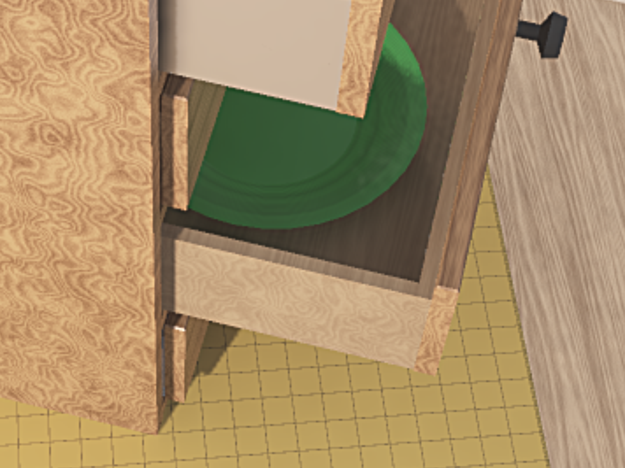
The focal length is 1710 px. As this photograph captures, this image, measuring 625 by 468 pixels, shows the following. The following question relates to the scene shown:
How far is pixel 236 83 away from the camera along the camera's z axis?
0.737 m

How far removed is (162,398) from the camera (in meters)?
0.997

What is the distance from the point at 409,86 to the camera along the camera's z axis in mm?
988

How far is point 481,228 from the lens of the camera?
110.6 cm

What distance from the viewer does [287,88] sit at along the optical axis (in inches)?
28.82

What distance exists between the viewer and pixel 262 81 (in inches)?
28.81

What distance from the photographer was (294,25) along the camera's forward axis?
0.695 meters
